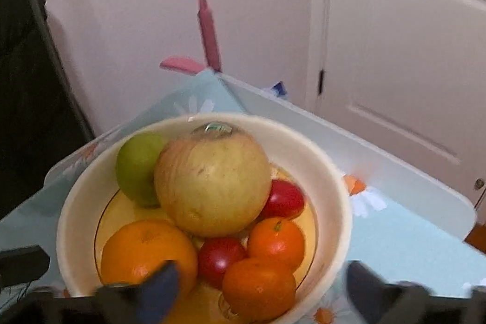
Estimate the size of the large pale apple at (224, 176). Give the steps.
Real span ≈ 6.8 cm
Edge pixels: (161, 207), (266, 156)
Span in the image = √((266 - 161)² + (207 - 156)²) = 117 px
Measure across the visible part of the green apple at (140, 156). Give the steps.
Real span ≈ 4.9 cm
Edge pixels: (135, 201), (144, 133)
Span in the image = √((144 - 135)² + (201 - 133)²) = 69 px
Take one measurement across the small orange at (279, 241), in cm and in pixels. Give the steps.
Real span ≈ 3.5 cm
Edge pixels: (250, 231), (304, 250)
Span in the image = √((304 - 250)² + (250 - 231)²) = 57 px
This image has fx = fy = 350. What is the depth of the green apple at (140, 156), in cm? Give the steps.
Distance = focal length × real span / span in the image = 350 × 4.9 / 69 = 24.9 cm
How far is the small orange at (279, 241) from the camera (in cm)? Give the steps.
Distance = focal length × real span / span in the image = 350 × 3.5 / 57 = 21.5 cm
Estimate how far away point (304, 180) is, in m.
0.261
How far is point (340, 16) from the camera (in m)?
1.101
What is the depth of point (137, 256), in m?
0.177
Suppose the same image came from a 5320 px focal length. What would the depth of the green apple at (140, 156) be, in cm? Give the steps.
Distance = focal length × real span / span in the image = 5320 × 4.9 / 69 = 377.8 cm
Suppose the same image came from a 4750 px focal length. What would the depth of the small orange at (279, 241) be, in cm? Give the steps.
Distance = focal length × real span / span in the image = 4750 × 3.5 / 57 = 291.7 cm
